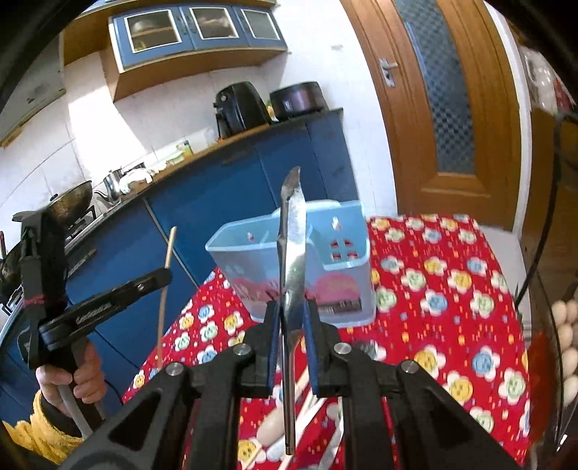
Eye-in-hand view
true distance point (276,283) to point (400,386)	7.7 in
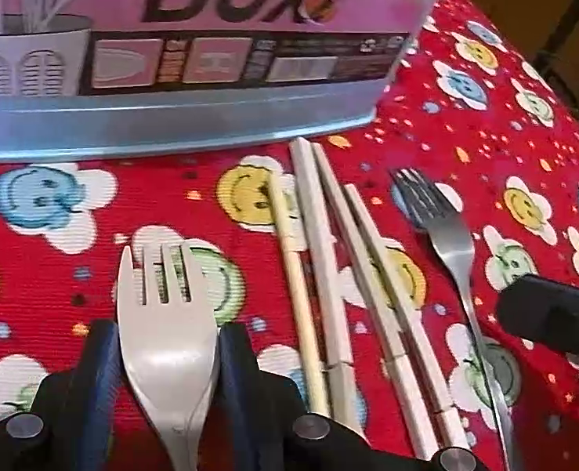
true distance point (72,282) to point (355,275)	3.6 in
